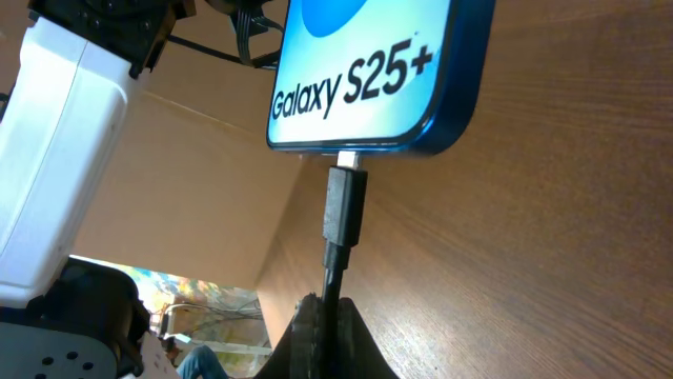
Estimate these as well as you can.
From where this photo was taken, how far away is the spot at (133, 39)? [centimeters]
~20.5 centimeters.
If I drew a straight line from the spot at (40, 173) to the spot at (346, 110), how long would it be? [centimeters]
~22.7 centimeters.
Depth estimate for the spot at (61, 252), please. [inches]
~9.3 inches.
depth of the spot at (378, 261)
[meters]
~0.485 meters.
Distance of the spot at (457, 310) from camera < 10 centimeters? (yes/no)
No.
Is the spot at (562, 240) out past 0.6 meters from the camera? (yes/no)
No.
